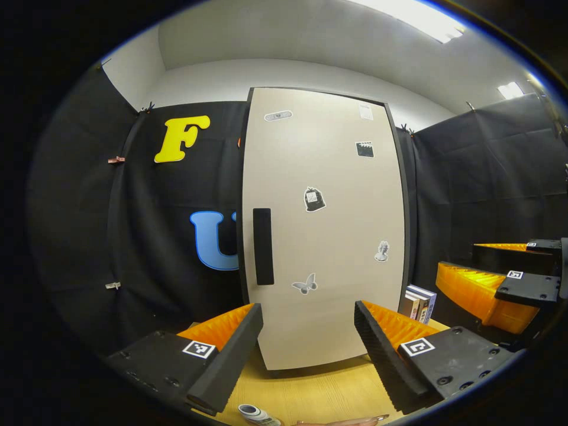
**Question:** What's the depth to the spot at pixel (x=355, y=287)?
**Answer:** 14.1 inches

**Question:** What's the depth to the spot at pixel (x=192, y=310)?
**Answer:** 31.1 inches

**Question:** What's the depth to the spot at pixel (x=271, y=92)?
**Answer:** 15.8 inches

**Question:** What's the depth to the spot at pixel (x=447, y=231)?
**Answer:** 37.5 inches

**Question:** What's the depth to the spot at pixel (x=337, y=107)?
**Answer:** 15.9 inches

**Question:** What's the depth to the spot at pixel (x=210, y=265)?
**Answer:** 33.2 inches

